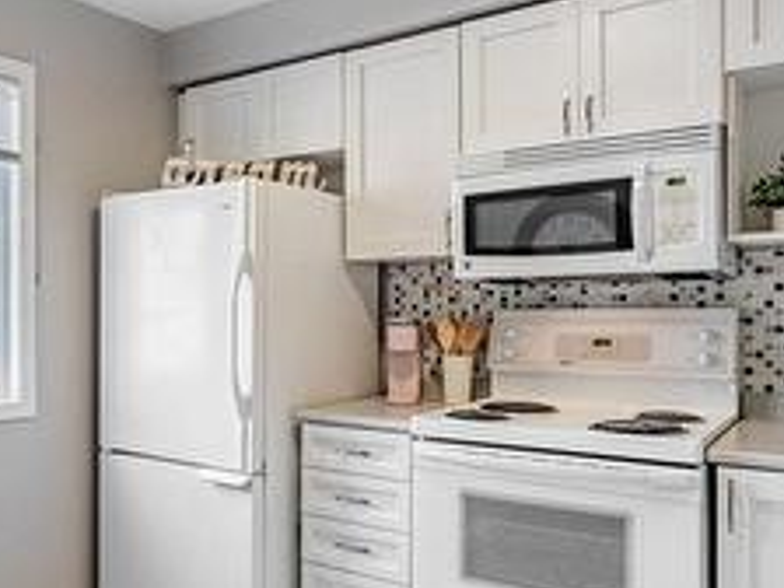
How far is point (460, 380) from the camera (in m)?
2.936
